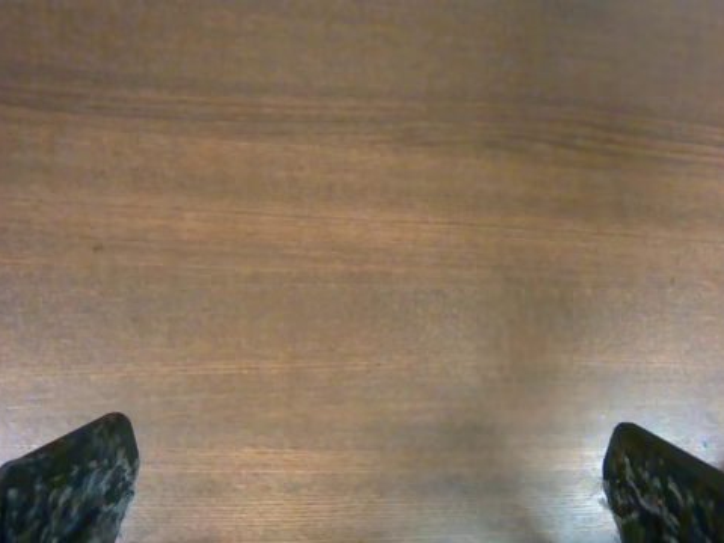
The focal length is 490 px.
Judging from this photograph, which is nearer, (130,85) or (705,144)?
(130,85)

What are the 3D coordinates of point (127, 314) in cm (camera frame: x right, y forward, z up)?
(-15.7, 33.4, -2.9)

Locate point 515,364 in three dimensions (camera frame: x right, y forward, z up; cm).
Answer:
(11.5, 36.1, -6.9)

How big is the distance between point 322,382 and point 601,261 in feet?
0.781

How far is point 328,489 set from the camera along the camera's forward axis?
1.090 ft

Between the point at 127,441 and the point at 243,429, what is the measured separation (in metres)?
0.253

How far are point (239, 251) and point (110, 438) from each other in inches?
10.63

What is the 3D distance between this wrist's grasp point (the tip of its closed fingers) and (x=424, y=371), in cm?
26.4

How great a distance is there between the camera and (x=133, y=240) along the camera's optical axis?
0.342 meters

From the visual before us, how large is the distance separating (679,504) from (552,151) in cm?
36.2

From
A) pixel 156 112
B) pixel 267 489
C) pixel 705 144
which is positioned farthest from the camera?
pixel 705 144

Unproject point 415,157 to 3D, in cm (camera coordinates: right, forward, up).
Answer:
(4.1, 37.7, 8.8)

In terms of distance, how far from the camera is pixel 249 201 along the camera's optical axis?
356 mm

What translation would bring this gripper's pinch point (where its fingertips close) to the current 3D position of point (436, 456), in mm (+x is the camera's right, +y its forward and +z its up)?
(50, 249, -97)

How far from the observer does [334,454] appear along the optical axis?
1.103 feet

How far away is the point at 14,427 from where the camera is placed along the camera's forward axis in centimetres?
31.5

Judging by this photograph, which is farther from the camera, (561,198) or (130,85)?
(561,198)

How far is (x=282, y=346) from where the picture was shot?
0.343 meters

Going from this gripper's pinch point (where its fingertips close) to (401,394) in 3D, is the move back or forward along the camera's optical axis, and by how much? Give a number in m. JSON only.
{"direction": "forward", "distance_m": 0.253}

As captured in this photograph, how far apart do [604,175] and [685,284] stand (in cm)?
11.1

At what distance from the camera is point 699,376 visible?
0.378 metres

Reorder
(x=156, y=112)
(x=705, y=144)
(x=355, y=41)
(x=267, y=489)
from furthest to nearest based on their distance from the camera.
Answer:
1. (x=705, y=144)
2. (x=355, y=41)
3. (x=156, y=112)
4. (x=267, y=489)

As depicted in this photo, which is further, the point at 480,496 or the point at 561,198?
the point at 561,198

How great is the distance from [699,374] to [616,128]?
0.696 feet

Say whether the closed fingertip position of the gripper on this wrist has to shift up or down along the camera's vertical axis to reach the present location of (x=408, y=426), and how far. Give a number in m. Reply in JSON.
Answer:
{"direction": "down", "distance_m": 0.076}

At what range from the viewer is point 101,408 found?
1.060ft

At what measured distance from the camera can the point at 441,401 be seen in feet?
1.150
